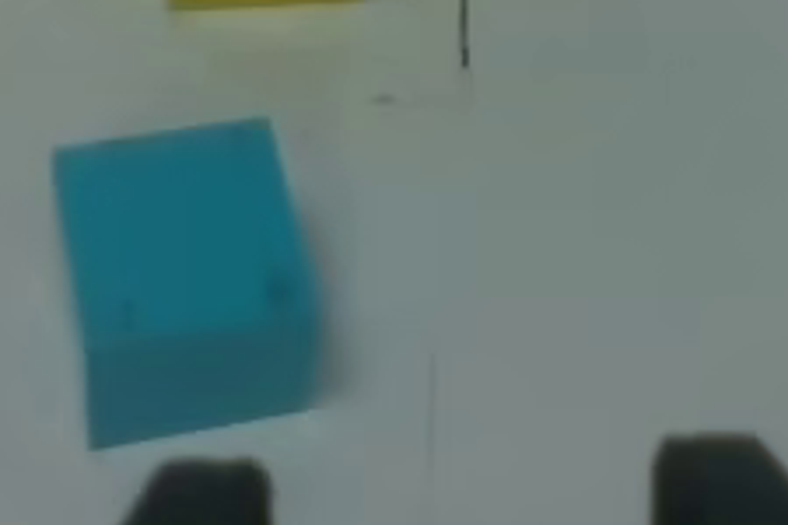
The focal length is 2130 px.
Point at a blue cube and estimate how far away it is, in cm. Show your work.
Pixel: (183, 278)
Edge pixels: (171, 129), (214, 427)
Size in the image = √((214 - 171)² + (427 - 129)²) = 301 px
Physical size ≈ 5.3 cm
Distance = focal length × physical size / size in the image = 2130 × 5.3 / 301 = 37.5 cm
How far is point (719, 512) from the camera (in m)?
0.10
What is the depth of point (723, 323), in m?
0.41
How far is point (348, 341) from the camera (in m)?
0.40
